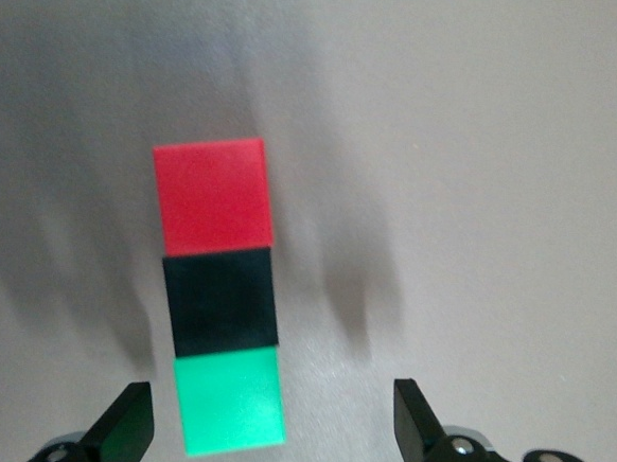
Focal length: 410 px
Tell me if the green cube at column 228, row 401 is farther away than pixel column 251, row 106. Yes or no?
No
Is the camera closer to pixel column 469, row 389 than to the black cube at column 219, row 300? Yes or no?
No
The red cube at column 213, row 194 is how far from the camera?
Roughly 13cm from the viewpoint.
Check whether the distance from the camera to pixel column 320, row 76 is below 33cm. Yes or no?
Yes
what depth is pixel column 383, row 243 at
That's 17cm.
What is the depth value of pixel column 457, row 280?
I'd estimate 18cm.
